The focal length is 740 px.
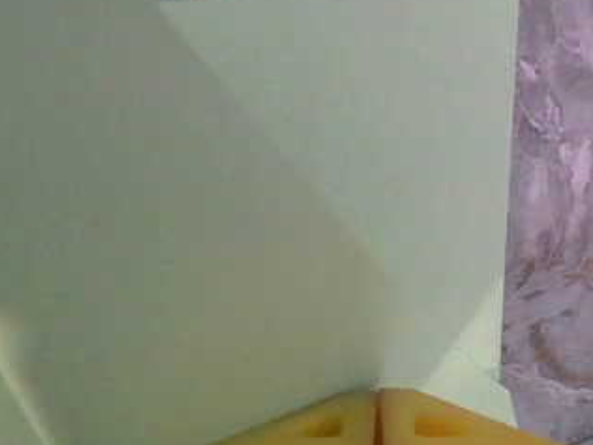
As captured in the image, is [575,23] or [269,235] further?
[575,23]

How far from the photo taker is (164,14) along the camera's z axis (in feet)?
0.21

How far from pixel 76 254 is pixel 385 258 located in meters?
0.04

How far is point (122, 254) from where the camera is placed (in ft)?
0.22

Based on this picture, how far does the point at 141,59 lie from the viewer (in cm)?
6.4

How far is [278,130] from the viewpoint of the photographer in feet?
0.24

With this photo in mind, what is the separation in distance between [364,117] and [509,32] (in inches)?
1.12

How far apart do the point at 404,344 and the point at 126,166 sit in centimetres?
4.6

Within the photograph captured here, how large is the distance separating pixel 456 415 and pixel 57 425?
0.04m

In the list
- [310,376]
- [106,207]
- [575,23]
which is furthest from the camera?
[575,23]

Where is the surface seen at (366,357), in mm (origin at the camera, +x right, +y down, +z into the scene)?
(9, 16, 91)

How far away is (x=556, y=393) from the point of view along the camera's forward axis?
128 millimetres

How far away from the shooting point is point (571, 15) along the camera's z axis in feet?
0.35

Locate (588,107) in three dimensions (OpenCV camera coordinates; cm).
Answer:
(4.7, -1.8, 11.4)

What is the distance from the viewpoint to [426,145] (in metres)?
0.09

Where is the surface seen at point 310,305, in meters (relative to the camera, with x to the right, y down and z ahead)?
(0.002, 0.009, 0.083)

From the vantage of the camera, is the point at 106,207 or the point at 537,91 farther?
the point at 537,91

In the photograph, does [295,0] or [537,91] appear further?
[537,91]

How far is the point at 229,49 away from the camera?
0.07 m

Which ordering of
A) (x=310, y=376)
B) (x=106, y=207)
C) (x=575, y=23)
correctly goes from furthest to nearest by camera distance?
(x=575, y=23) > (x=310, y=376) > (x=106, y=207)

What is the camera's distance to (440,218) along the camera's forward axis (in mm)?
94

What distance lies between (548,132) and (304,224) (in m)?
0.05
